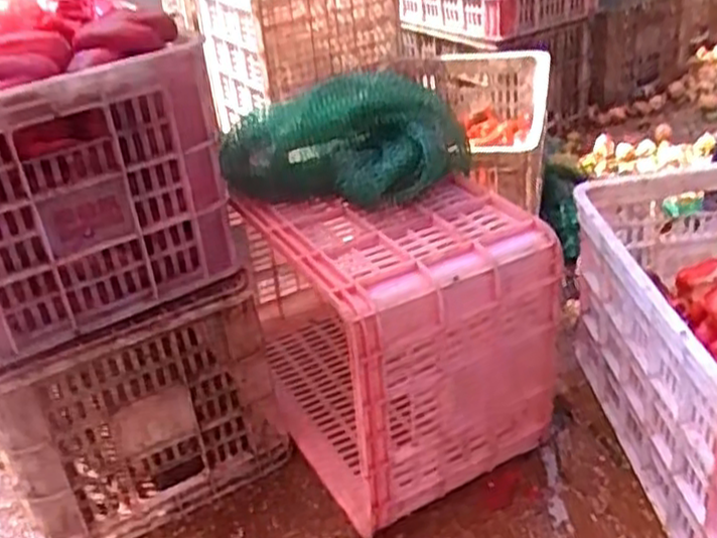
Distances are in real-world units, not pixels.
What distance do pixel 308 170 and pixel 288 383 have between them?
1.237ft

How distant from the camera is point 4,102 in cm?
76.1

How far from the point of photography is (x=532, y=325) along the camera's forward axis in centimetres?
93.9

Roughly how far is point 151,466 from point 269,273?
421 millimetres

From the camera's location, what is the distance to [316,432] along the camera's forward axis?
3.935ft

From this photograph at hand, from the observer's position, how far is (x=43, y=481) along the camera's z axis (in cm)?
93.6

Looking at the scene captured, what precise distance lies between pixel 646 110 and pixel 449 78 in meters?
0.587

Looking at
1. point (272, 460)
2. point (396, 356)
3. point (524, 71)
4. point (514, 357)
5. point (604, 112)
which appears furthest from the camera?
point (604, 112)

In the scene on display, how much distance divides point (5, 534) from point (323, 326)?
0.576m

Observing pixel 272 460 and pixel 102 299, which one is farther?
pixel 272 460

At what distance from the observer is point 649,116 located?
202.8 cm

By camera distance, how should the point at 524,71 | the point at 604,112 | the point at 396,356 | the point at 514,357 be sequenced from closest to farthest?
the point at 396,356 → the point at 514,357 → the point at 524,71 → the point at 604,112

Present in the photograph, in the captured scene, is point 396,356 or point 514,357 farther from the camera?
point 514,357

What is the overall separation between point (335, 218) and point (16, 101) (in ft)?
1.317

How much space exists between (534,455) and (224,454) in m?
0.429

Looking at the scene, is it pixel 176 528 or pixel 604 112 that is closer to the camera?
pixel 176 528

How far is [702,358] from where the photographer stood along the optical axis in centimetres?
76.8

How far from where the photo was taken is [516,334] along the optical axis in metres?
0.933

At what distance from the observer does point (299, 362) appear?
131.8cm

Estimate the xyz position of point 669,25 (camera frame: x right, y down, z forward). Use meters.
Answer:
(0.859, -0.673, 2.162)

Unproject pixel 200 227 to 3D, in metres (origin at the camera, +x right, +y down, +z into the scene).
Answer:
(-0.191, -0.051, 0.940)

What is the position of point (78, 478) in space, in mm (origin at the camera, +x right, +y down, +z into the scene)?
(-339, 252, 938)

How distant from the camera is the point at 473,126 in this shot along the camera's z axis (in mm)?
1655
